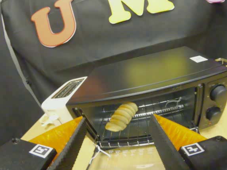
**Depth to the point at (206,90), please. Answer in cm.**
About 18.8 centimetres from the camera.

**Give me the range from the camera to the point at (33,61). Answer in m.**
It's about 0.707 metres away.

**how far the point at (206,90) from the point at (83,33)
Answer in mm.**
Somewhere around 610 millimetres.

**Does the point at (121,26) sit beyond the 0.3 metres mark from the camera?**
yes

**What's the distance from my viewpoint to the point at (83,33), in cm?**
Approximately 60.3 centimetres.

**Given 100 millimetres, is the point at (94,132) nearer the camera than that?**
no

